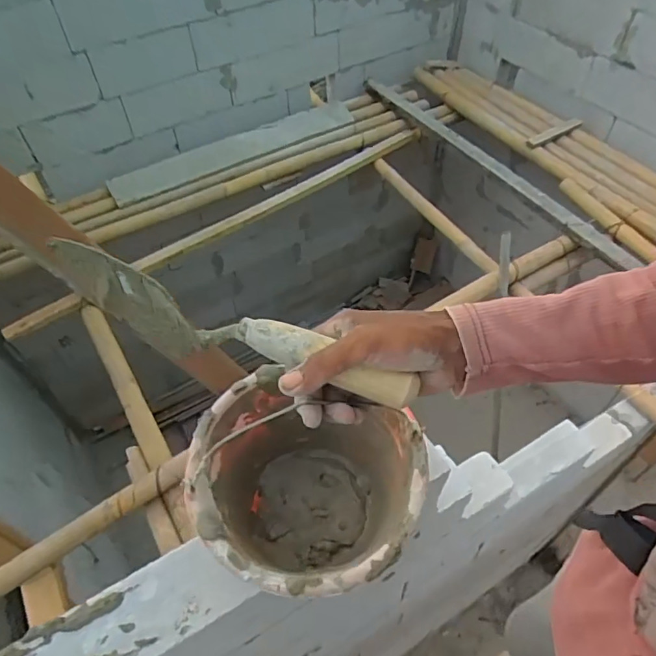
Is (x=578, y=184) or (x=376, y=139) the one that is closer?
(x=578, y=184)

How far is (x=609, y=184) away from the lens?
1.97 m

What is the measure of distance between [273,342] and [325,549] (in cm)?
33.7

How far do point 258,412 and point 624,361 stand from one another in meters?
0.39

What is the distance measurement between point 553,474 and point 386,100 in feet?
5.81

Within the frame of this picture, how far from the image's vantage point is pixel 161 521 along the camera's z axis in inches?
54.41

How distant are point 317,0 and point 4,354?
7.041 feet

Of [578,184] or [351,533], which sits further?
[578,184]

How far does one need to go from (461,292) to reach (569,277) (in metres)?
0.43

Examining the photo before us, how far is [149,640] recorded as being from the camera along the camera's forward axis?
0.57 m

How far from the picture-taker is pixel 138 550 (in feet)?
7.87

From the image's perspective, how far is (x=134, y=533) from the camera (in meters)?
2.39

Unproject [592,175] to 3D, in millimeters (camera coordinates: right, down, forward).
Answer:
(1022, -588, 2005)

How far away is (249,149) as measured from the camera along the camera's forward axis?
223.6 cm

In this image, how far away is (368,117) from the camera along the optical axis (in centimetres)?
234.4

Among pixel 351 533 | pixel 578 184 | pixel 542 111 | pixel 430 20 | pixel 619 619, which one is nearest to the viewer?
pixel 619 619

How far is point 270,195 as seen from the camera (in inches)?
86.00

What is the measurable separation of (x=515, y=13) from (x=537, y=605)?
7.887ft

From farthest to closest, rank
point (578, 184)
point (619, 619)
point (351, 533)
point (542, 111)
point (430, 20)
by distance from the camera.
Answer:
point (430, 20), point (542, 111), point (578, 184), point (351, 533), point (619, 619)

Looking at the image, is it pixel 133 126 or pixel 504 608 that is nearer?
pixel 133 126

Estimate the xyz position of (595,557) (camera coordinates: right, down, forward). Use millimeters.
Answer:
(239, 205, 464)

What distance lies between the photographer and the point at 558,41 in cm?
221.1

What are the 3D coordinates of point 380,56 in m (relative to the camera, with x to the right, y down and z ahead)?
(0.257, -1.318, 2.518)
